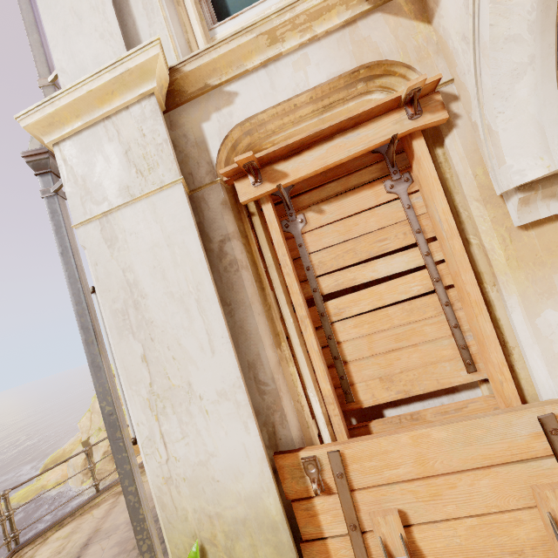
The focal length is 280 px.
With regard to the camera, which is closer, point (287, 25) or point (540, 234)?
point (540, 234)

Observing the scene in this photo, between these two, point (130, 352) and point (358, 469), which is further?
point (130, 352)

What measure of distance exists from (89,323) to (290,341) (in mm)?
1749

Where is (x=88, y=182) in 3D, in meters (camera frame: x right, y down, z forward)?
(-1.52, -0.77, 2.23)

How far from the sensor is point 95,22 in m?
2.36

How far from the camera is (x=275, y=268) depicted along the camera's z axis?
91.2 inches

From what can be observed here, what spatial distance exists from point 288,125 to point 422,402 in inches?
99.5

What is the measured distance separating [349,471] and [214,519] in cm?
102

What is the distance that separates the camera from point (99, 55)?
2.35 metres

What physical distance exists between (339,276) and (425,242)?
691 mm

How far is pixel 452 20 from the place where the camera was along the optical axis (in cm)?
174

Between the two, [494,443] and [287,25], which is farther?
[287,25]

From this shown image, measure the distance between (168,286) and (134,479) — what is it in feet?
5.51

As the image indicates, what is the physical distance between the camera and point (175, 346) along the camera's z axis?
2070 mm

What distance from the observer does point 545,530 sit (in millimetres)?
1764

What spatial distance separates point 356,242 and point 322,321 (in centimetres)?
69

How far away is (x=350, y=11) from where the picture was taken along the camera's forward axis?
2.02 metres

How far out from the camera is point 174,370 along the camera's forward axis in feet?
6.80

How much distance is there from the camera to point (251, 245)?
7.59ft

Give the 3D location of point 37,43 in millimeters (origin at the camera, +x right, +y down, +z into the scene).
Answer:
(-2272, -2222, 2629)

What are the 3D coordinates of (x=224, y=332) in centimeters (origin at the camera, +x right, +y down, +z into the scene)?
(-39, 38, 200)
